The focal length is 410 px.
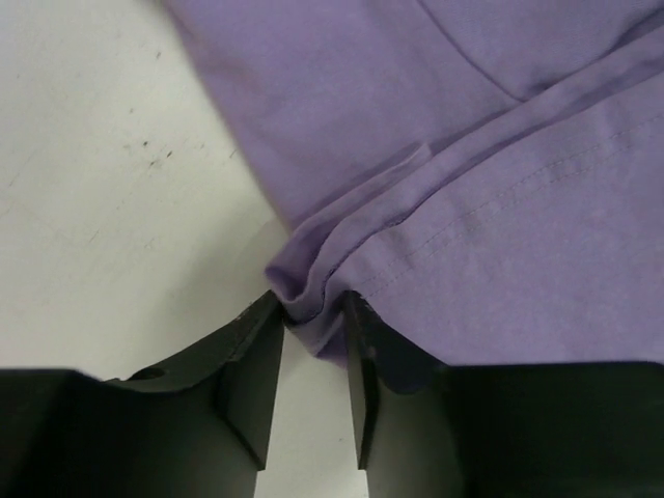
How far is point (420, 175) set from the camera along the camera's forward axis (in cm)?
13.9

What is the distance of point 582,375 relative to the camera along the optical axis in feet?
0.110

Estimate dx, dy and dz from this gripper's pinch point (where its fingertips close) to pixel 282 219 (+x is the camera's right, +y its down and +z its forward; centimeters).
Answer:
(-1.1, -3.0, 0.2)

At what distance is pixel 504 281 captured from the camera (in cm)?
15.2

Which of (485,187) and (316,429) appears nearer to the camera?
(485,187)

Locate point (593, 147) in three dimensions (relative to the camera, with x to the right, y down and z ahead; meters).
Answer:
(0.091, -0.036, 0.135)

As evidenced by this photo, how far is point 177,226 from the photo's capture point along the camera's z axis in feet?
0.499

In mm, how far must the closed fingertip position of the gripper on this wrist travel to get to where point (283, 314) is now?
12

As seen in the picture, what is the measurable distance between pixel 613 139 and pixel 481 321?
0.077m

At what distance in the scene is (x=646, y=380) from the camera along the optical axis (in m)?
0.033

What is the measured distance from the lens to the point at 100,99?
0.454 ft

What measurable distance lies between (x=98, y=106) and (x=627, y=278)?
0.204 m

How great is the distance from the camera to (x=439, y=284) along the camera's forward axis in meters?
0.151

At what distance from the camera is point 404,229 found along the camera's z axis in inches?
5.58

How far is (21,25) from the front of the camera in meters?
0.131

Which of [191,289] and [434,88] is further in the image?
[191,289]

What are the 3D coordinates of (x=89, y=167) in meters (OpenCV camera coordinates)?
(-0.085, -0.031, 0.145)

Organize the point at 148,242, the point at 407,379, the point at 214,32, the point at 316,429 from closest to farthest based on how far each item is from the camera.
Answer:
the point at 407,379 < the point at 214,32 < the point at 148,242 < the point at 316,429

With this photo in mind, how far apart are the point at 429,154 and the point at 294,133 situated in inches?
1.86

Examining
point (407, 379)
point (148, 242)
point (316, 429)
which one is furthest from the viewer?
point (316, 429)

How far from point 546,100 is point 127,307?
6.73 inches

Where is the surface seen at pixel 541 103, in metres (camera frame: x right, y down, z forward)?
(0.073, -0.051, 0.134)

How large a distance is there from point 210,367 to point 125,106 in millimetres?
107

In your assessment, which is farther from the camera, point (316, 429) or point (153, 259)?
point (316, 429)

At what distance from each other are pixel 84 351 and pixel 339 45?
153 mm

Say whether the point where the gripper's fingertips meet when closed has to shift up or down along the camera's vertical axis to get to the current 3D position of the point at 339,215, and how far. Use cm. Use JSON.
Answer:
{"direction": "up", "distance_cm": 3.1}

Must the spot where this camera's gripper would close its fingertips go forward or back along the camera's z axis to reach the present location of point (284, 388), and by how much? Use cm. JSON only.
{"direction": "forward", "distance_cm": 2.5}
